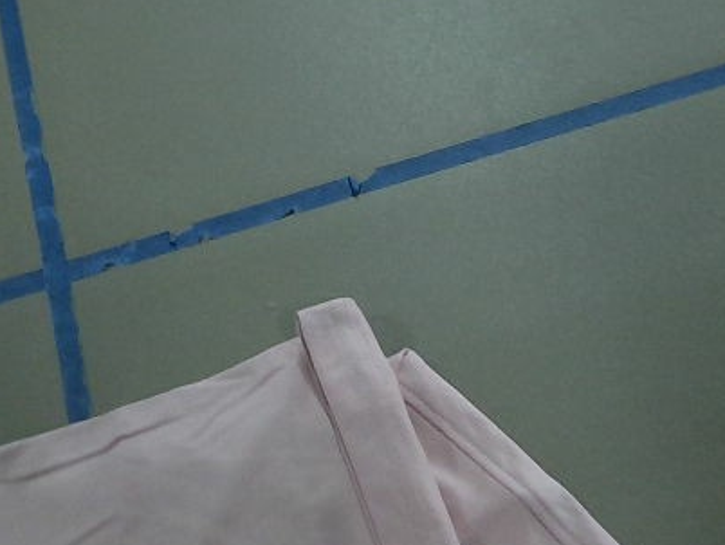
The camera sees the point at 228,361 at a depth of 302 mm.
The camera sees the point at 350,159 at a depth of 334 mm.
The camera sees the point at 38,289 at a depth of 322 mm.
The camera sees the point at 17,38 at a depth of 376 mm.
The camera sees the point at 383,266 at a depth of 313 mm.
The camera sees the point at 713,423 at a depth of 278 mm.
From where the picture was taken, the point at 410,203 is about 323 mm away.
